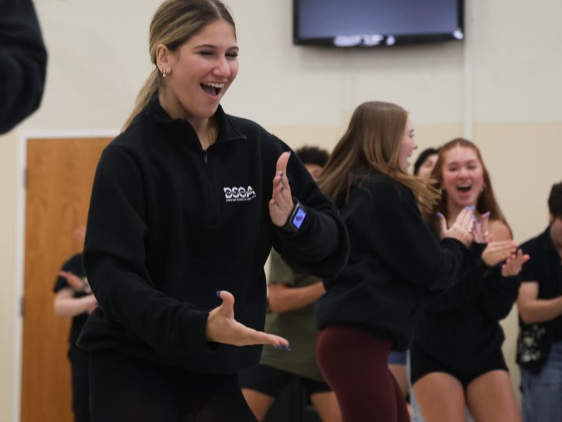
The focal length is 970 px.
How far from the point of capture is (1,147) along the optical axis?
7.23m

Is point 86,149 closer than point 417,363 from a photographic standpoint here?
No

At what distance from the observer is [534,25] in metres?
6.75

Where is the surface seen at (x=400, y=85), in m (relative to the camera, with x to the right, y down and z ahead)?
(0.84, -0.88, 6.84)

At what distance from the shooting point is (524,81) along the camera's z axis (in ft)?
22.1

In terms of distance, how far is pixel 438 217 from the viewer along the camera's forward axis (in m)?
4.13

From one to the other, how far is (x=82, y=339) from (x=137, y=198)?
34 cm

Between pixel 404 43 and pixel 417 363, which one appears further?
pixel 404 43

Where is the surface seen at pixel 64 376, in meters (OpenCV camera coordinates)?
(-1.56, 1.19, 6.97)

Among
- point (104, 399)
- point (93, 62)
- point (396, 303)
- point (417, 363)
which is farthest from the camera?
point (417, 363)

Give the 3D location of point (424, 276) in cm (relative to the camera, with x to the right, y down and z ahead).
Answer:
(49, 22, 331)

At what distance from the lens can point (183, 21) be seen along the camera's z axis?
7.51ft

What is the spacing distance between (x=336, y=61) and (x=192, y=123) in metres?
4.74

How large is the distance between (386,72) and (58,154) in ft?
8.08

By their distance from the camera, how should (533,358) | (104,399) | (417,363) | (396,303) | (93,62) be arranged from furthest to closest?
(533,358), (417,363), (396,303), (104,399), (93,62)

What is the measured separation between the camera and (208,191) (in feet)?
7.13

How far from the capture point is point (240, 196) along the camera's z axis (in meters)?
2.21

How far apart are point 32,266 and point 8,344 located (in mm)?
597

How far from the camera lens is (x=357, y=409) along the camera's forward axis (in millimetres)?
3165

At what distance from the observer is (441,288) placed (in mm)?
3421

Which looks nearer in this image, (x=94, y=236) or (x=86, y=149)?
(x=94, y=236)

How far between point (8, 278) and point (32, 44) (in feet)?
19.9

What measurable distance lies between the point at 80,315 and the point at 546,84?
350cm
